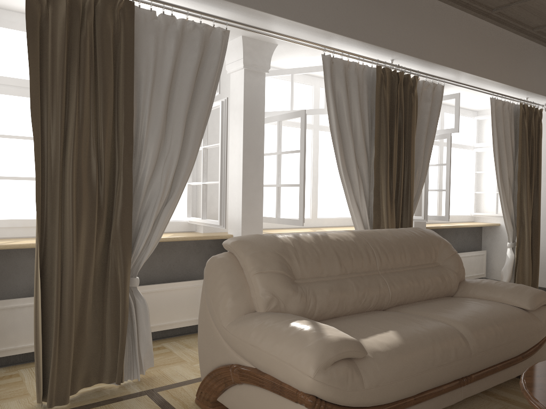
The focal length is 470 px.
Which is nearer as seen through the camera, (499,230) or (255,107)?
(255,107)

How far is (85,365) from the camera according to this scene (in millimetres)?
2613

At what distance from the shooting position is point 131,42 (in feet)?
8.71

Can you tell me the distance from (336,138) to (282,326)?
201 centimetres

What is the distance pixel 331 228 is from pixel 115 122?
252cm

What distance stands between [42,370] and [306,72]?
116 inches

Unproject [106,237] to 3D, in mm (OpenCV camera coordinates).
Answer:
(-947, 187, 2697)

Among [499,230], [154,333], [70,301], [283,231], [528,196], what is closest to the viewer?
[70,301]

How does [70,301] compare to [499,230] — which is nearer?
[70,301]

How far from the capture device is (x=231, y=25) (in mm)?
3102

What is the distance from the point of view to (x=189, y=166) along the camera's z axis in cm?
296

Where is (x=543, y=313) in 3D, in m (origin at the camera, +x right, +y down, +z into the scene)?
(1.66, 0.67, 2.89)

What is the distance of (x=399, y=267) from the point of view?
300 cm

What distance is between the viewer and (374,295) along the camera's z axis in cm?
272

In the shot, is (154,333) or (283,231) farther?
(283,231)

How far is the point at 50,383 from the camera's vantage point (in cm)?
241

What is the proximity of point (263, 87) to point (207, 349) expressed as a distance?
83.1 inches

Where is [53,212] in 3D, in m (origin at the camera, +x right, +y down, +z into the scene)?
(-1.14, 0.04, 2.45)

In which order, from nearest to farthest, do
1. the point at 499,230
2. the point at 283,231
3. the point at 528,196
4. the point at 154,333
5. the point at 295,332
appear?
the point at 295,332, the point at 154,333, the point at 283,231, the point at 528,196, the point at 499,230

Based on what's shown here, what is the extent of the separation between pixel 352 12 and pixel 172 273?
7.92 ft

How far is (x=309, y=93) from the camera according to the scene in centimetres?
469

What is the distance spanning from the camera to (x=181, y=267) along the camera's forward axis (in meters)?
3.74

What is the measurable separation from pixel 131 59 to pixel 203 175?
112 centimetres
